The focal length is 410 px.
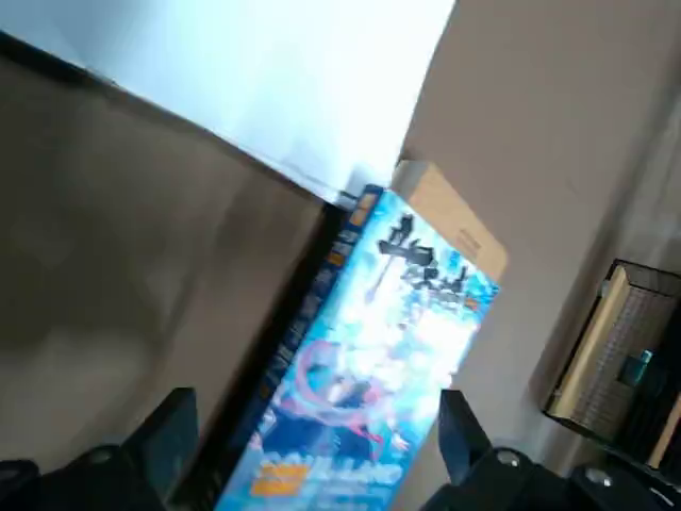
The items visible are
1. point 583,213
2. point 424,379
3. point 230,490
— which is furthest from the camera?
point 583,213

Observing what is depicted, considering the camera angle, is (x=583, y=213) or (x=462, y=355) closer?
(x=462, y=355)

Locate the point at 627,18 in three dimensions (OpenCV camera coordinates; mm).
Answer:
(295, -252, 425)

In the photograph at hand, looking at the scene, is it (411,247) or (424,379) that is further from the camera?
(424,379)

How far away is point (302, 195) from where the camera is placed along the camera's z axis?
21.3cm

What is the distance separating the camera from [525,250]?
429 millimetres

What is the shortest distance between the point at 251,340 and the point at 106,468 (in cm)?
12.8

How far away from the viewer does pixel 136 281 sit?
168 millimetres

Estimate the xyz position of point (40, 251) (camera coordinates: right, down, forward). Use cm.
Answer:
(-10.5, -0.3, 14.3)

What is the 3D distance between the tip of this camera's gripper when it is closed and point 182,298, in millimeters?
77

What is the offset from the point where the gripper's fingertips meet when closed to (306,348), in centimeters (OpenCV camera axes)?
(-0.9, -0.8, 4.4)

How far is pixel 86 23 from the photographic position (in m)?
0.13

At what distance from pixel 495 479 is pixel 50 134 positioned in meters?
0.16

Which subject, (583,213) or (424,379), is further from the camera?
(583,213)

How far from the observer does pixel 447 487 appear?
0.261ft

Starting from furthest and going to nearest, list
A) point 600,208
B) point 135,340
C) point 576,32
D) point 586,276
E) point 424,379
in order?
point 586,276, point 600,208, point 576,32, point 424,379, point 135,340

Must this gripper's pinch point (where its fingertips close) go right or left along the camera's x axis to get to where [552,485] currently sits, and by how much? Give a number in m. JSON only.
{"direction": "right", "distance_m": 0.056}

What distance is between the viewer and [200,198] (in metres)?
0.18

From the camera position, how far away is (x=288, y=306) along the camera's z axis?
0.23 meters

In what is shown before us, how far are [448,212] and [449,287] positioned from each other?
0.05m

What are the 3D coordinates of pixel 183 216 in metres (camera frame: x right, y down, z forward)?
(-0.067, -0.019, 0.173)

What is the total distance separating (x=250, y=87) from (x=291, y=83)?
0.068 ft

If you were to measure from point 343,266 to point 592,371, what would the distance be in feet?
2.57

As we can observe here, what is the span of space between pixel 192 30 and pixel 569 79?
1.181 ft

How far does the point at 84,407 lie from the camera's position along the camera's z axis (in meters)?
0.17

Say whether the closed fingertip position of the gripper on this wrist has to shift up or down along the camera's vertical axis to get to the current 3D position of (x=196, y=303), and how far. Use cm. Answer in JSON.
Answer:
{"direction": "up", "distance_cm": 3.1}

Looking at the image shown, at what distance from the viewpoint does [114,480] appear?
0.09 meters
